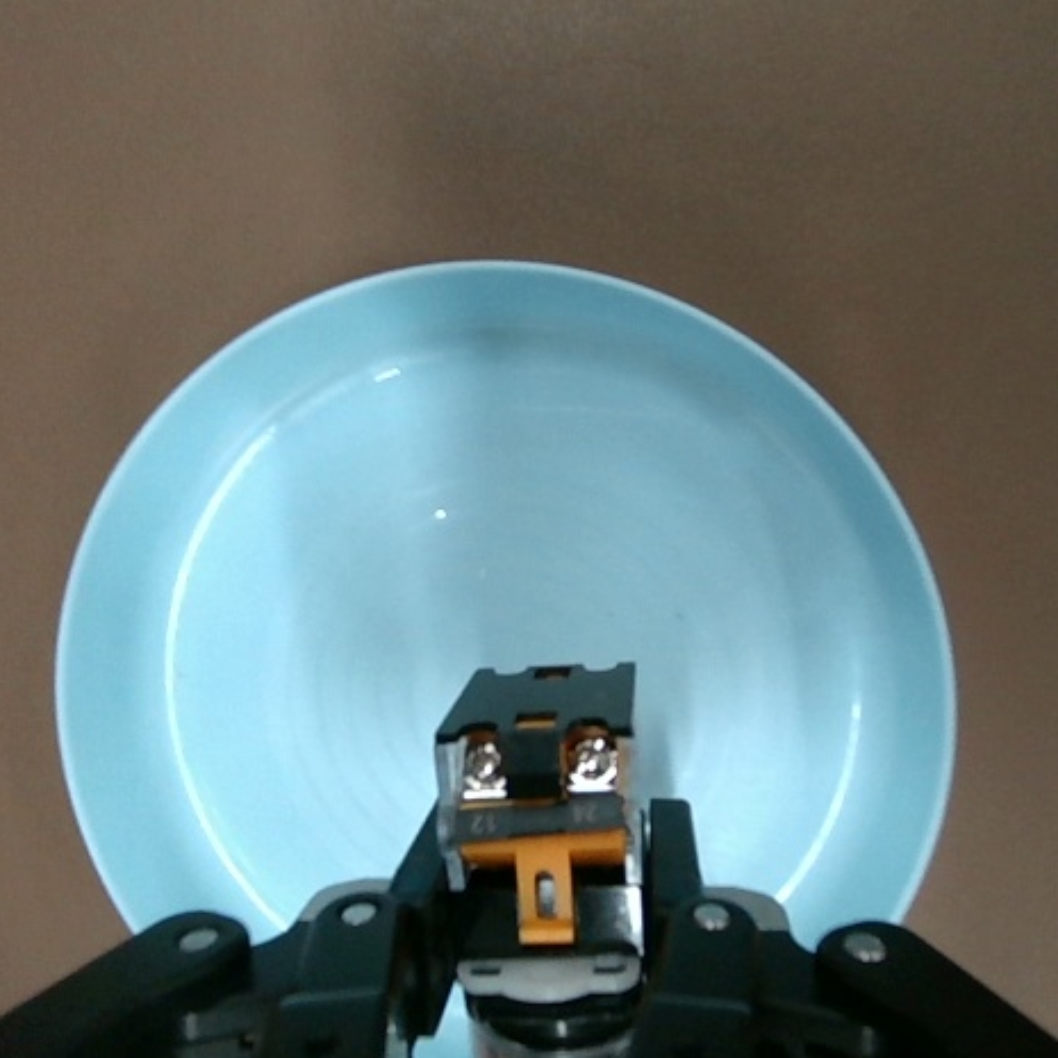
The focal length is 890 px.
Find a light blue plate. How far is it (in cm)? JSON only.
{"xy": [449, 472], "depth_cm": 19.0}
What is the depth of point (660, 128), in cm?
18.3
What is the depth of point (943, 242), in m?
0.18
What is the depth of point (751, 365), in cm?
17.2
